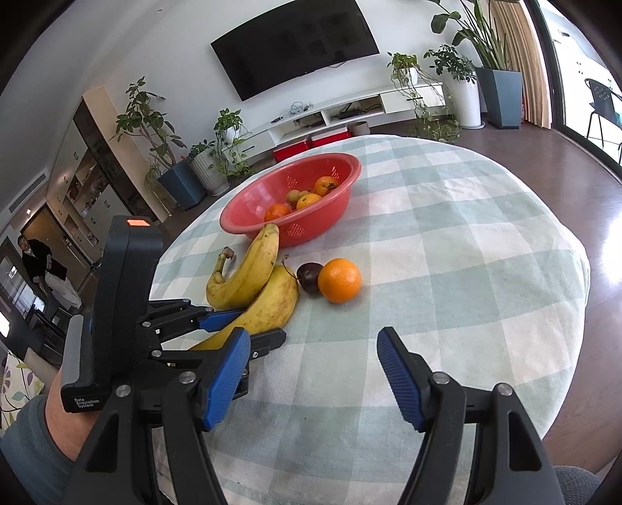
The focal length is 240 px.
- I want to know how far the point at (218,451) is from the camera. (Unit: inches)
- 5.4in
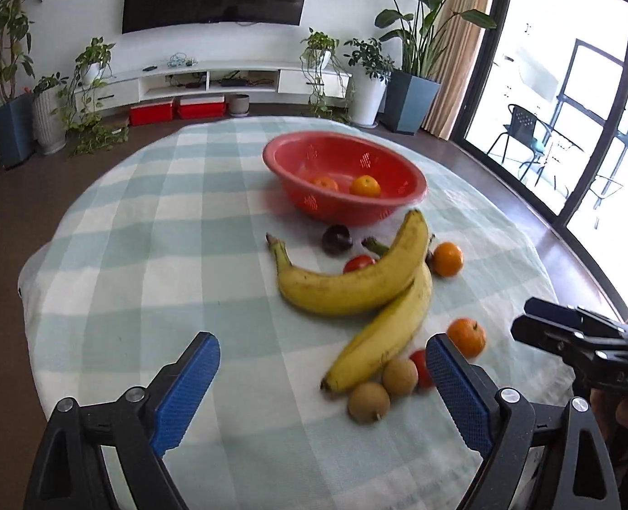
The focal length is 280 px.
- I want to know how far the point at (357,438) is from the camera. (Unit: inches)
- 6.0in
